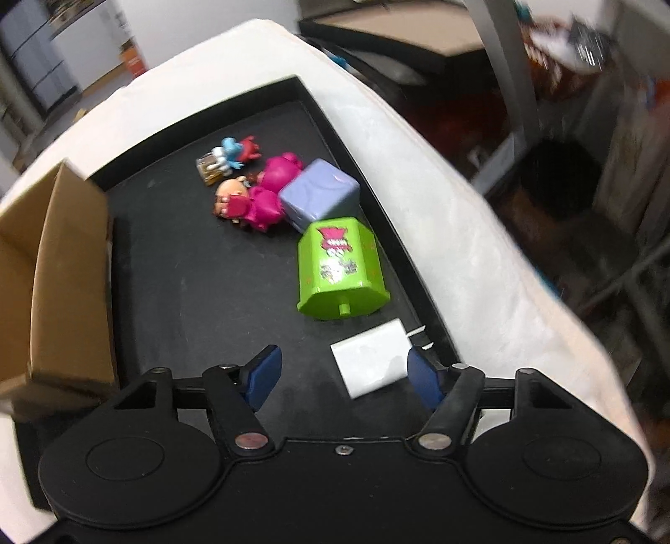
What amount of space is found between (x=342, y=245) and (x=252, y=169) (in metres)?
0.15

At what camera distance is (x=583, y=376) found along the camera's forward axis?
0.16 meters

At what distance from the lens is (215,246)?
242 millimetres

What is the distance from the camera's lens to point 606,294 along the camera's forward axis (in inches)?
18.16

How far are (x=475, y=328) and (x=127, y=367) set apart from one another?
10.49 inches

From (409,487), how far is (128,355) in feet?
0.83

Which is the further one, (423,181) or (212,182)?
(212,182)

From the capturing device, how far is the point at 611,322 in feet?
1.54

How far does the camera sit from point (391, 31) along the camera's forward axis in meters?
0.44

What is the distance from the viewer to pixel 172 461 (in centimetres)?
4.6

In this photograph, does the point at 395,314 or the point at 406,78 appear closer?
the point at 395,314

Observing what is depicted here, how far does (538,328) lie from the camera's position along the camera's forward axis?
184mm

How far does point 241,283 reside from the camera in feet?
0.74

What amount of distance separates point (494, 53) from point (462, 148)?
0.31 meters

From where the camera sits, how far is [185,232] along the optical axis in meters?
0.25

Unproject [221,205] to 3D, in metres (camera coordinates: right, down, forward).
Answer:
(-0.093, -0.057, 0.221)

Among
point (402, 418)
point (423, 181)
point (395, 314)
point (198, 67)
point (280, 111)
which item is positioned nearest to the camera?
point (402, 418)

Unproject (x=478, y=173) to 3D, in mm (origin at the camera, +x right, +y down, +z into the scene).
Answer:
(259, -209, 547)

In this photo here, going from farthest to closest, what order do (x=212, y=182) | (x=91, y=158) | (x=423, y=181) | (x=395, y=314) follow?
(x=91, y=158)
(x=212, y=182)
(x=423, y=181)
(x=395, y=314)

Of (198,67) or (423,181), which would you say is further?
(198,67)

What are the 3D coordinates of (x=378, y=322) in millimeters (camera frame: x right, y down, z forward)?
(22, 28, 208)

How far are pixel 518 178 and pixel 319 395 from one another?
554 mm

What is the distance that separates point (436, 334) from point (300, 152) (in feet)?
0.66
